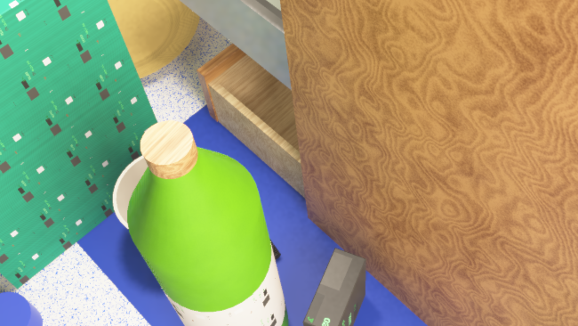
The bottle at pixel (209, 248) vs the spot at (300, 301): is the first one nearer the camera? Return a boolean.
=> True
Guess how far the box at pixel (20, 104) is from the lens. Give it in cm. Round it.
=> Approx. 56 cm
Determine the distance from the spot at (11, 228) to the cylinder at pixel (8, 324). Give it in cm. Round it.
=> Approx. 9 cm
Between the spot at (22, 168) and the spot at (238, 104), what's closest to the camera?
=> The spot at (22, 168)
Who's closer to the camera, the spot at (11, 228) or the spot at (525, 252)?
=> The spot at (525, 252)
Estimate how far from the lens the cylinder at pixel (8, 324) is. Give it in cm. Round it.
=> Approx. 66 cm
What's the range from the camera to the spot at (289, 277)? Give it in cm. Round it.
=> Approx. 69 cm
